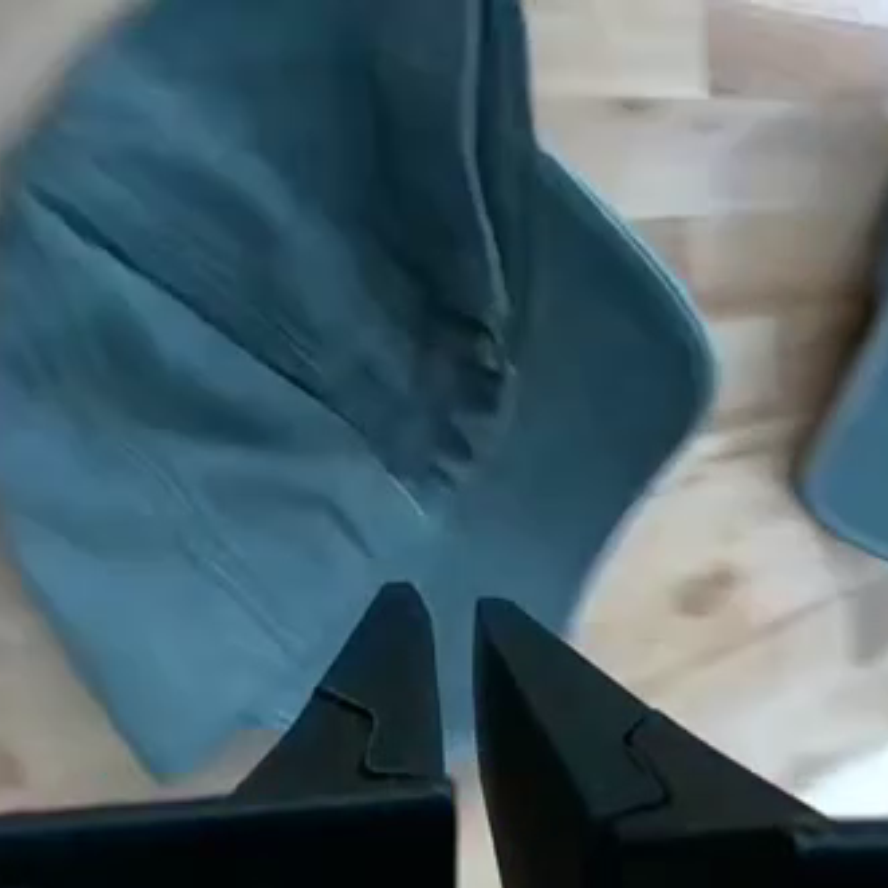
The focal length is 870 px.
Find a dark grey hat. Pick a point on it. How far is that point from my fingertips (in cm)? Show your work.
Where the fingertips would meet: at (493, 642), depth ≈ 11.0 cm
Dark grey hat: at (344, 360), depth ≈ 26.6 cm
Forward = object depth - fingertip depth = 26.6 - 11.0 = 15.6 cm
Right of the fingertips ≈ -3.1 cm
Down from the fingertips ≈ -5.9 cm
Straight-line distance = √(forward² + right² + down²) = √(15.6² + (-3.1)² + (-5.9)²) = 17.0 cm
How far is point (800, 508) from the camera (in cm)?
41.5
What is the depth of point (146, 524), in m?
0.234
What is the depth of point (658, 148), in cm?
34.3
